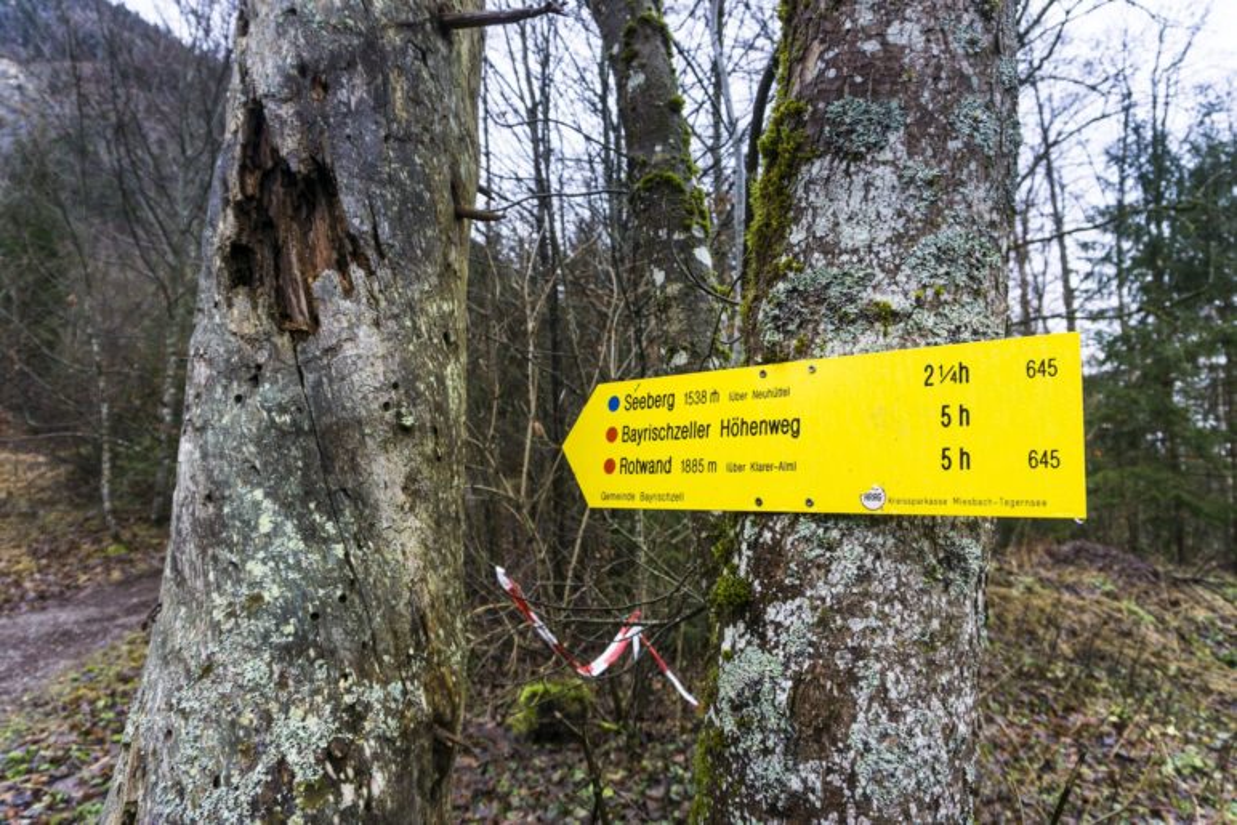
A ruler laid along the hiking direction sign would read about 560 mm.
